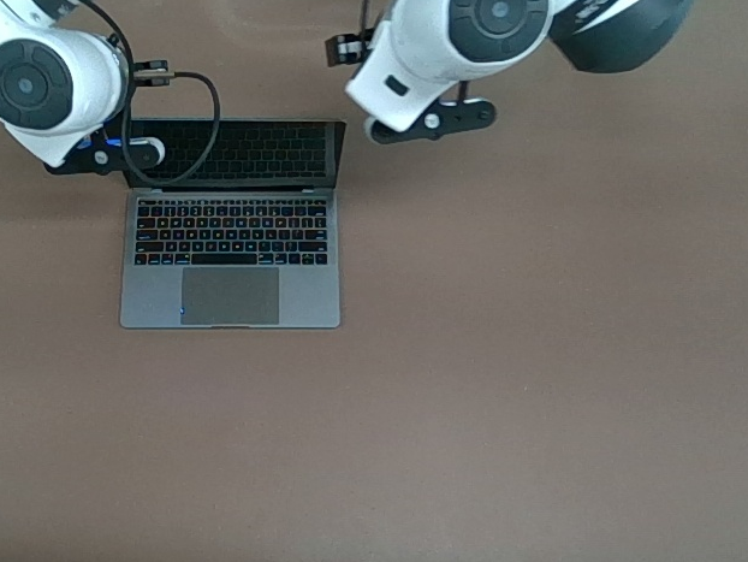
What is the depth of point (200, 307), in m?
1.091
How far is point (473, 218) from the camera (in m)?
1.146
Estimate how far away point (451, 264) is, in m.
1.122
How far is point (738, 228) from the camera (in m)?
1.141
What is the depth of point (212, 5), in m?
1.248
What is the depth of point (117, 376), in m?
1.069
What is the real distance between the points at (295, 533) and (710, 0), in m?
1.069
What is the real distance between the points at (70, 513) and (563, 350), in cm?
69.8
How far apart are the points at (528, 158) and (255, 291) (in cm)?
46.4
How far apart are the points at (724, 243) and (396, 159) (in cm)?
48.5
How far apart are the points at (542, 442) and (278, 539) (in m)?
0.373
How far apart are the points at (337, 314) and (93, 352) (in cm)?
34.1
